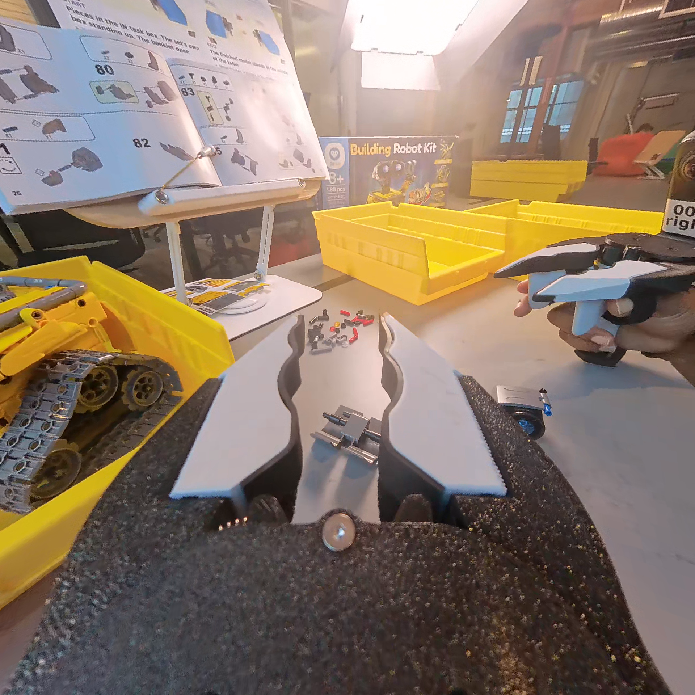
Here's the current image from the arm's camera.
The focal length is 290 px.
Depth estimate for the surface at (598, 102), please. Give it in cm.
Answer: 426.4 centimeters
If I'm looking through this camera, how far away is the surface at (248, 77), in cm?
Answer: 36.8 centimeters
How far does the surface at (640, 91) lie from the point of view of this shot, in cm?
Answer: 398.4 centimeters
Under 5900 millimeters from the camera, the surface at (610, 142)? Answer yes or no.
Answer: Yes
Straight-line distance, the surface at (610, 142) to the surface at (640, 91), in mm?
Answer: 2844 millimeters
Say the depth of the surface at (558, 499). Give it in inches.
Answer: 2.4 inches
